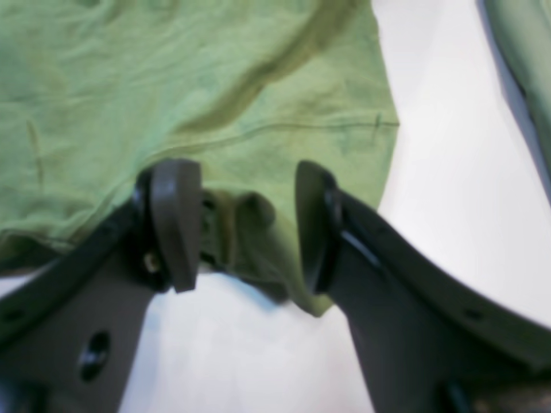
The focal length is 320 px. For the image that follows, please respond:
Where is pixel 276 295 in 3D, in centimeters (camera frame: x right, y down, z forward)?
(0.0, 4.9, 17.4)

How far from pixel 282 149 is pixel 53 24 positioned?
17.7 cm

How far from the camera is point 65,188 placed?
16.2 centimetres

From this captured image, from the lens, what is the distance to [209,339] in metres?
0.161

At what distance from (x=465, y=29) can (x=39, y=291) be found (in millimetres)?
325

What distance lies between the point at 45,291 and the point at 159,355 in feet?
0.371

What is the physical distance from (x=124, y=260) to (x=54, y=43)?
19.6 cm

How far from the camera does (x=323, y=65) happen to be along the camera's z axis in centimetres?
21.3

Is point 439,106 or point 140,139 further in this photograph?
point 439,106

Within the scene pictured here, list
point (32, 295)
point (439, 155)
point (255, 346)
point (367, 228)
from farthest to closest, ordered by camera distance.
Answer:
point (439, 155)
point (255, 346)
point (367, 228)
point (32, 295)

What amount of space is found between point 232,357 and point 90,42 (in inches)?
8.41

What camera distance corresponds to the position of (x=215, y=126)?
182mm

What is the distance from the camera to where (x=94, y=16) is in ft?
0.659

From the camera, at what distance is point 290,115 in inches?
7.34

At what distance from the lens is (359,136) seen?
0.660 ft

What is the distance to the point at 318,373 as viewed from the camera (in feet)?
0.549

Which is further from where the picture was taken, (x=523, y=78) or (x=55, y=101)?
(x=523, y=78)

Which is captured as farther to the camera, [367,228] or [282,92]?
[282,92]

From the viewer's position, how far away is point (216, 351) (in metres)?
0.159

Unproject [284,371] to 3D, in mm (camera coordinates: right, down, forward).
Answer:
(4, 85, 164)

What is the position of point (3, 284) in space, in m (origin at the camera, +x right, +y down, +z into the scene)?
(-0.140, 0.040, 0.148)

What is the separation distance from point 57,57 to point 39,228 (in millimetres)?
121

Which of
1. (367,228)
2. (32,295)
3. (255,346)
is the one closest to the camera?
(32,295)
